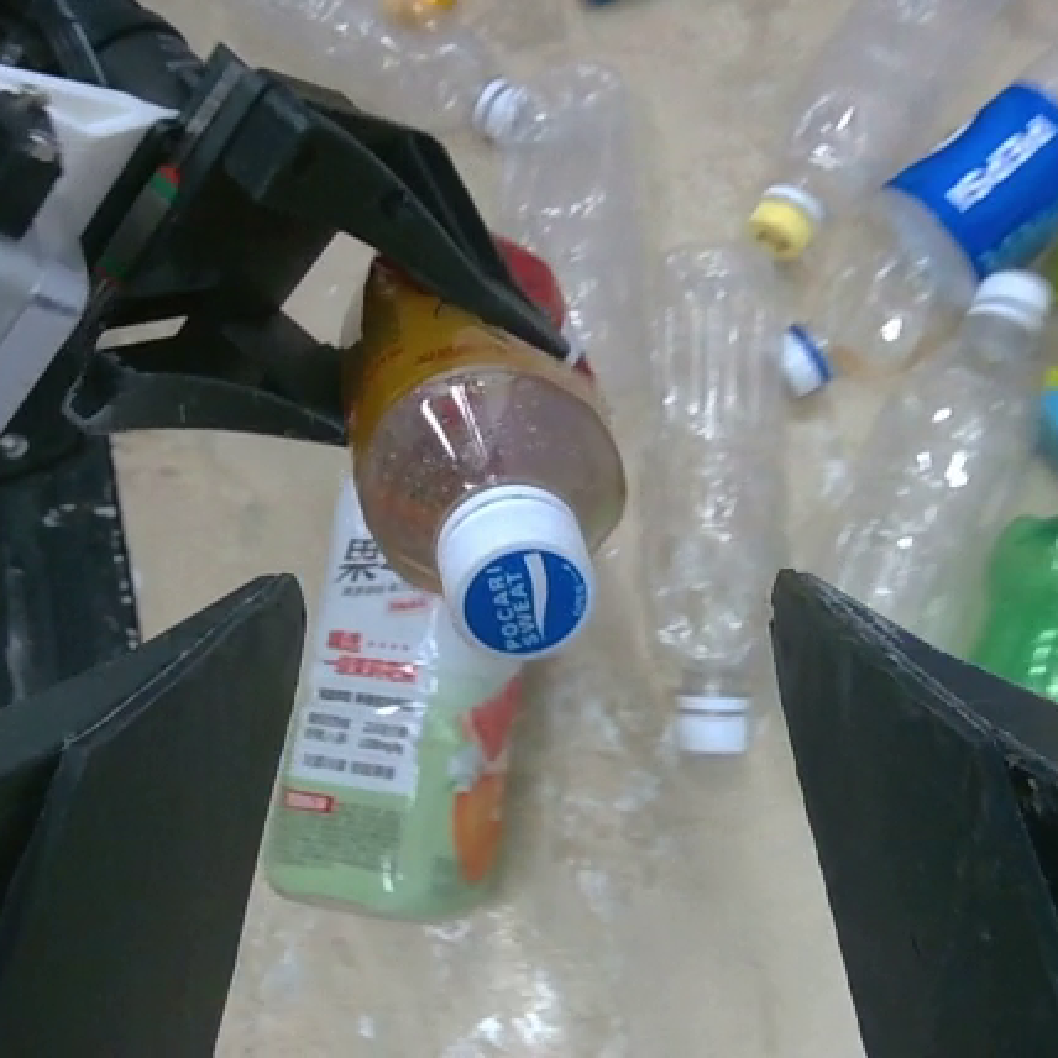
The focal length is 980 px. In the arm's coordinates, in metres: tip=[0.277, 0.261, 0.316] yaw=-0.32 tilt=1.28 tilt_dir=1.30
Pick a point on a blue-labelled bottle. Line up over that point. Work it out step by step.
Blue-labelled bottle: at (980, 206)
Going straight down, the gripper lands at: (651, 781)
Gap right in the picture ≈ 0.157 m
Gap up in the picture ≈ 0.229 m
Picture right, in the arm's axes = (cos(yaw), sin(yaw)) = (cos(-0.32), sin(-0.32)) = (0.949, -0.315)
Picture up, in the arm's axes = (-sin(yaw), cos(yaw)) = (0.315, 0.949)
Move = gap right · picture right + gap up · picture up = 0.157 · (0.949, -0.315) + 0.229 · (0.315, 0.949) = (0.221, 0.168) m
Target = tip + move = (0.277, 0.261) + (0.221, 0.168) = (0.498, 0.429) m
Length of the move = √(0.221² + 0.168²) = 0.278 m
Lined up already (within 0.02 m)? 0.278 ≥ 0.02, so no
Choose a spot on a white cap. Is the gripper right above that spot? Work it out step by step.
White cap: at (512, 562)
Going straight down, the gripper lands at: (651, 781)
Gap right in the picture ≈ -0.009 m
Gap up in the picture ≈ 0.016 m
Picture right, in the arm's axes = (cos(yaw), sin(yaw)) = (cos(-0.32), sin(-0.32)) = (0.949, -0.315)
Picture up, in the arm's axes = (-sin(yaw), cos(yaw)) = (0.315, 0.949)
Move = gap right · picture right + gap up · picture up = -0.009 · (0.949, -0.315) + 0.016 · (0.315, 0.949) = (-0.004, 0.018) m
Target = tip + move = (0.277, 0.261) + (-0.004, 0.018) = (0.273, 0.279) m
Length of the move = √((-0.004)² + 0.018²) = 0.018 m
Lined up (within 0.02 m)? 0.018 < 0.02, so yes
